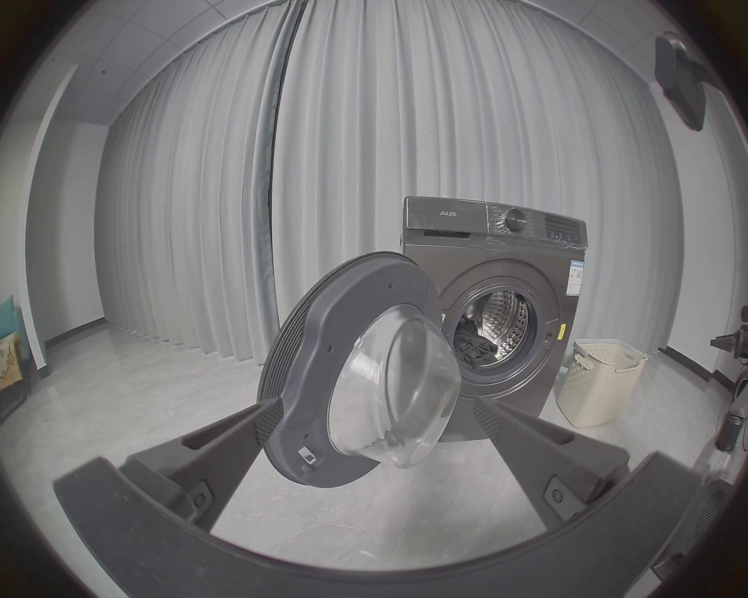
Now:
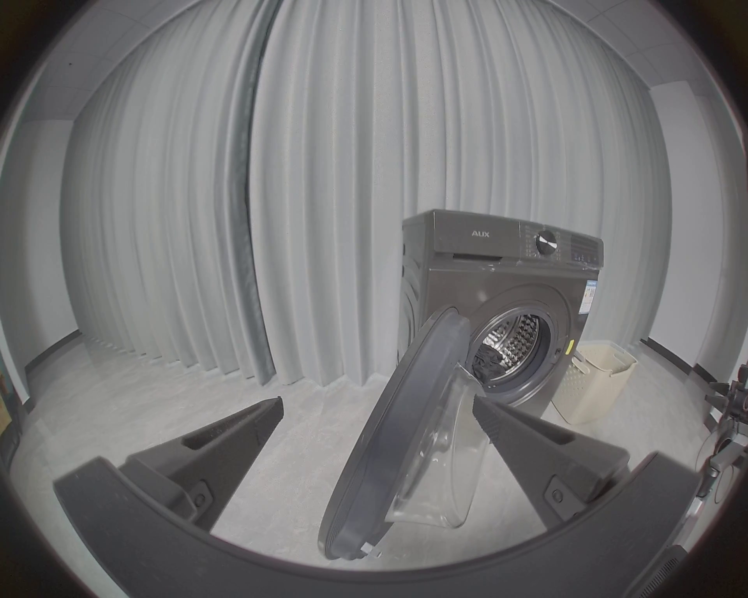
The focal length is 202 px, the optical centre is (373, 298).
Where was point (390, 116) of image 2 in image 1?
[389, 132]
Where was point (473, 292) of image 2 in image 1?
[446, 265]
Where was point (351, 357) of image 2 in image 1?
hidden
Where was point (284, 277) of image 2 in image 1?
[298, 271]
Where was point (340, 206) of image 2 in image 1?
[347, 209]
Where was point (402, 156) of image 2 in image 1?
[400, 165]
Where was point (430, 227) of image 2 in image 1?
[405, 210]
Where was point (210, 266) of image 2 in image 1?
[235, 260]
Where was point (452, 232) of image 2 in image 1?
[422, 213]
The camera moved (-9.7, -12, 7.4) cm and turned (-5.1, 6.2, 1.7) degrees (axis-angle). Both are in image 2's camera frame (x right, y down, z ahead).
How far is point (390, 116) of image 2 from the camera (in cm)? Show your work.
Match in image 1: (389, 132)
Lens distortion: too large to triangulate
Depth ≈ 65.7 cm
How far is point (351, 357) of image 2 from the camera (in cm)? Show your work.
Match in image 1: hidden, so can't triangulate
Depth ≈ 101.2 cm
